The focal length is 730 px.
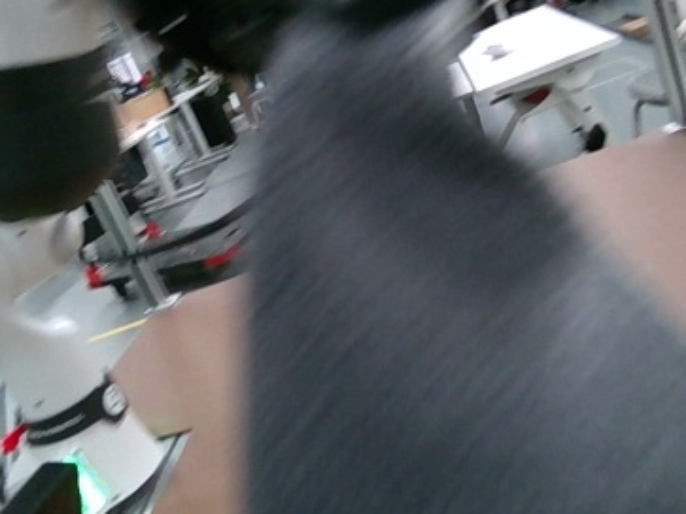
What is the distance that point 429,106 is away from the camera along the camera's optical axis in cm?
13.1

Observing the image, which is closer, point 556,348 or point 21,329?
point 556,348

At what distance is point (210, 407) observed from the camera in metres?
1.083

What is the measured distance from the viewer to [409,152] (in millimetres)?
128

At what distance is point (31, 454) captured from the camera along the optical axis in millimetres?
909

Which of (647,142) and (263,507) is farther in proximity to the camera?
(647,142)

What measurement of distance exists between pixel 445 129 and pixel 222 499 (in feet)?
2.649

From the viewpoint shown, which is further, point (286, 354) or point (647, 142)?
point (647, 142)

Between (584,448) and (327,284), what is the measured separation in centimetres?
4.5

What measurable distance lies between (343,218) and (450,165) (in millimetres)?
22

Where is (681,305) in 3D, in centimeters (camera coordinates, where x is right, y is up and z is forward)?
(39.6, -5.6, 85.4)

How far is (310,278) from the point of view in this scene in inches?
4.71

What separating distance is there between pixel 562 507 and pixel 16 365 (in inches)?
35.01

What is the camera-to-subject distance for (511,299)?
115 mm

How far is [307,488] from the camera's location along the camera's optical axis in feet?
0.362

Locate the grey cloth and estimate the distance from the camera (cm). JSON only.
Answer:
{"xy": [467, 401], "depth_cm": 10.8}

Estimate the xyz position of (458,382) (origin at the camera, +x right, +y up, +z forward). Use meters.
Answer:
(0.017, -0.019, 0.110)

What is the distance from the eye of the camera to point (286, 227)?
12.4 centimetres
